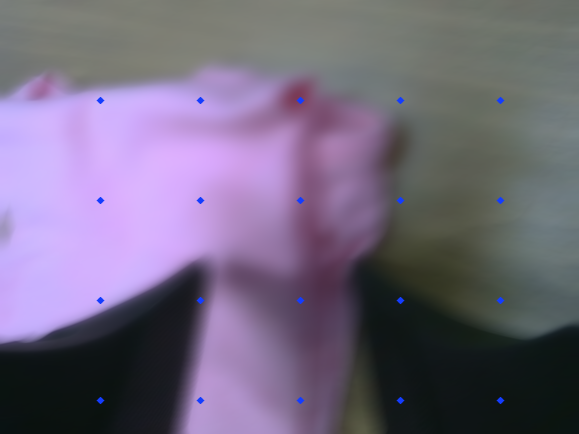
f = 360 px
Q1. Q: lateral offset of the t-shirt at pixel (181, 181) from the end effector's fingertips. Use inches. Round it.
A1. Approximately 2 inches left.

